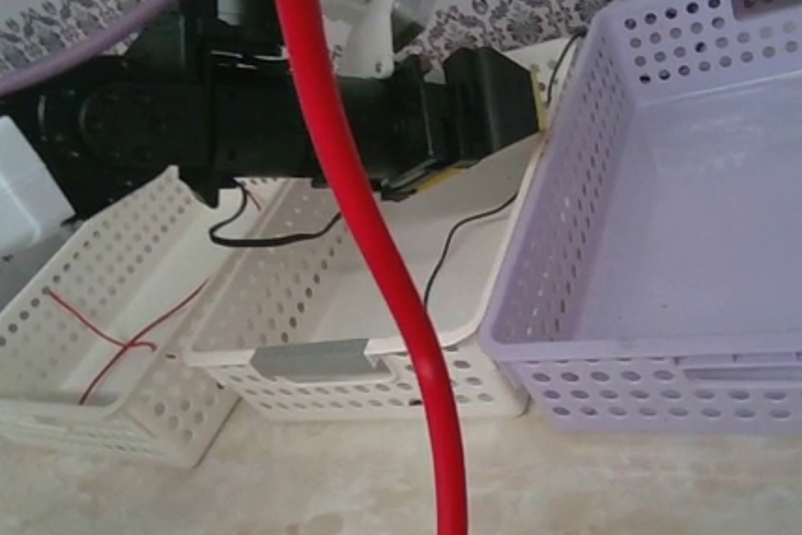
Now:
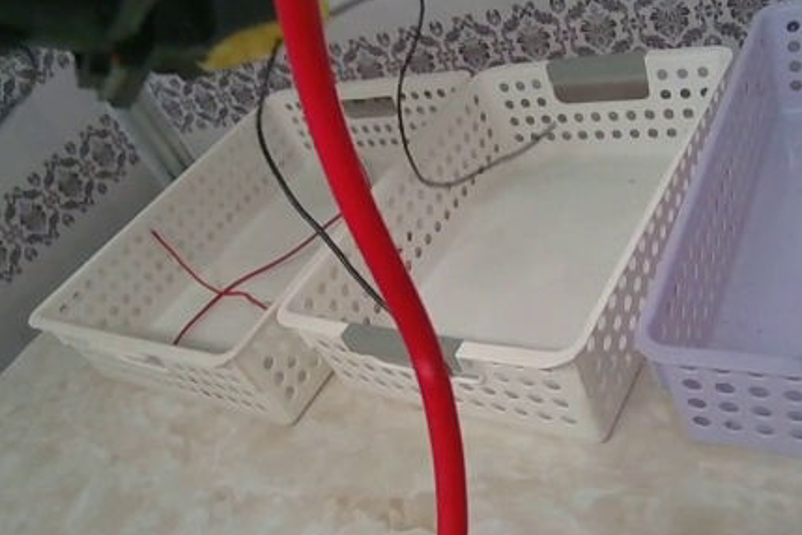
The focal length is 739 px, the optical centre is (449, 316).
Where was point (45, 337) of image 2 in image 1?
out of view
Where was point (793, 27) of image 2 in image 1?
[630, 24]
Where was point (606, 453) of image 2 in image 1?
[484, 453]
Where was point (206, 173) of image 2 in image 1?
[100, 228]
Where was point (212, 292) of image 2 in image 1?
[117, 346]
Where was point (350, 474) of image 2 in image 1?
[249, 507]
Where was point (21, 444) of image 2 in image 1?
out of view
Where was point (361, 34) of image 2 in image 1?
hidden
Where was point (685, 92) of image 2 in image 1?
hidden
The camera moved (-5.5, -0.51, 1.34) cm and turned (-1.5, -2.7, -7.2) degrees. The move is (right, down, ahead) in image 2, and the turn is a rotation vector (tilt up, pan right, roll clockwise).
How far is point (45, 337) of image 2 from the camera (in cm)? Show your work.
In image 1: out of view, so can't triangulate
Depth by eye ≈ 73.1 cm
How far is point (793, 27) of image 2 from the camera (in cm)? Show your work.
In image 1: (630, 24)
Lens distortion: small
Without the rotation = (630, 24) rotated by (1.5, 2.7, 7.2) degrees = (707, 25)
Shift in x = 707 − 793 = -86 px
Pixels from centre = 707 − 449 = 258 px
Depth = (focal length × move right − pixels from centre × move ahead) ÷ shift = (739 × (-5.5) − 258 × 1.34) ÷ (-86) = (-4064.5 − 345.72) ÷ (-86) = -4410.22 ÷ (-86) = 51.3 cm
